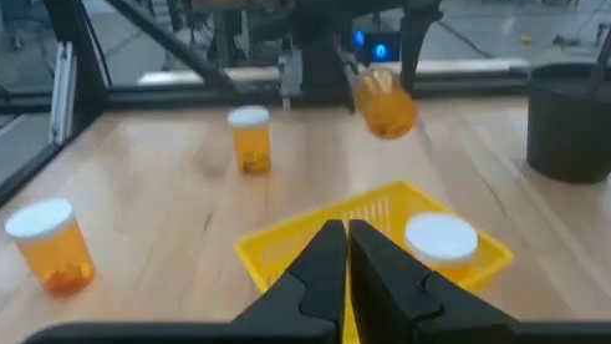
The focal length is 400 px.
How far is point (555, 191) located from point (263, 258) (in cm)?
31.7

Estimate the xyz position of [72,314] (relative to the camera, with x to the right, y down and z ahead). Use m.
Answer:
(-0.178, 0.109, 0.308)

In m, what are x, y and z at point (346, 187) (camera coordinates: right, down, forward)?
(0.045, 0.017, 0.439)

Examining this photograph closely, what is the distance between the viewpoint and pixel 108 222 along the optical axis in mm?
405

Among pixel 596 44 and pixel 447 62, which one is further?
pixel 596 44

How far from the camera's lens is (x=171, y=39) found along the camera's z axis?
598 mm

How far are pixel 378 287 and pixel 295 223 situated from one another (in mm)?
227

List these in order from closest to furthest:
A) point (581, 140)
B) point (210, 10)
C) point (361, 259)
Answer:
point (361, 259) → point (581, 140) → point (210, 10)

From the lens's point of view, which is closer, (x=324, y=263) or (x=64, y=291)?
(x=324, y=263)

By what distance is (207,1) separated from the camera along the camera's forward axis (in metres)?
1.773

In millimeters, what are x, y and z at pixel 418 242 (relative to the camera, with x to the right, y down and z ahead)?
(73, 46, 261)

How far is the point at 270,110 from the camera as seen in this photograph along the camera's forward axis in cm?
63.2

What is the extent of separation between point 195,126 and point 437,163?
0.342 meters

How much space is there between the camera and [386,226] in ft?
1.118

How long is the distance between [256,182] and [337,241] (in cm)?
37.2

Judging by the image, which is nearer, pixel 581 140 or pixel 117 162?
pixel 581 140

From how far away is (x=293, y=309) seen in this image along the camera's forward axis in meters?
0.061

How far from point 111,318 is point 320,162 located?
0.274 metres

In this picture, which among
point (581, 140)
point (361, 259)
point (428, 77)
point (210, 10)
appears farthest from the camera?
point (210, 10)

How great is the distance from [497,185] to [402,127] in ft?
0.572

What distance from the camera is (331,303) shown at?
63 millimetres

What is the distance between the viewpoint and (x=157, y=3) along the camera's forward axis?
192.7 centimetres

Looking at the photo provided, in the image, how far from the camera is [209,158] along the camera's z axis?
509 mm
